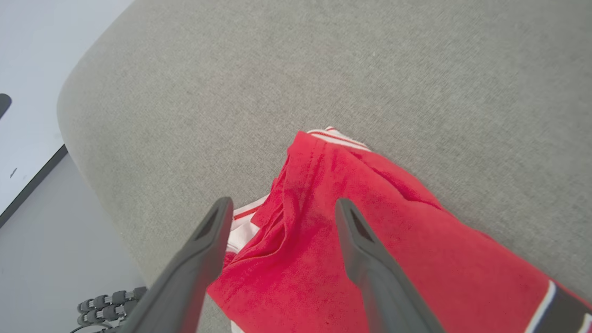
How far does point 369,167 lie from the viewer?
145 mm

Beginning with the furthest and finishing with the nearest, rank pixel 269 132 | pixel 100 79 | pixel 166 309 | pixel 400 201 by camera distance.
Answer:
1. pixel 100 79
2. pixel 269 132
3. pixel 400 201
4. pixel 166 309

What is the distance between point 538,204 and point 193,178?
0.266 m

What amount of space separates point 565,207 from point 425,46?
153mm

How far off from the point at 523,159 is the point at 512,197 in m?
0.028

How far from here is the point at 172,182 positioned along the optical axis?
0.259 meters

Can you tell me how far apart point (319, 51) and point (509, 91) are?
154 mm

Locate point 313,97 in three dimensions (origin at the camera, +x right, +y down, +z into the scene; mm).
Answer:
(15, -61, 236)

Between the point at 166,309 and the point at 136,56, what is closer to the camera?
the point at 166,309

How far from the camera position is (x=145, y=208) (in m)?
0.268

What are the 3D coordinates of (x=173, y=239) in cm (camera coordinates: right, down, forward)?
(-11.9, 7.1, 24.4)

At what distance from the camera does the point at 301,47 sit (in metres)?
0.261

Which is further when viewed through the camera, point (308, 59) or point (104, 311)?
point (104, 311)

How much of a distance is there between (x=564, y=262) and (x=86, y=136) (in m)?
0.497

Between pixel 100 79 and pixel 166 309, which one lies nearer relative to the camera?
pixel 166 309

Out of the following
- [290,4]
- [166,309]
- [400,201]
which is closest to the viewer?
[166,309]

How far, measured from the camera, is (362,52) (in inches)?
9.44

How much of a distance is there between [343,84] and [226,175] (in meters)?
0.132

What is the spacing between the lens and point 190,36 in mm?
324

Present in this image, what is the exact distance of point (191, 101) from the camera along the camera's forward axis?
0.929ft

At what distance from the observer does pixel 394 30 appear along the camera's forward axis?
0.240m

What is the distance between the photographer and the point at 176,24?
0.346 meters

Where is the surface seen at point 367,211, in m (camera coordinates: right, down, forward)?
(0.038, 0.024, 0.139)
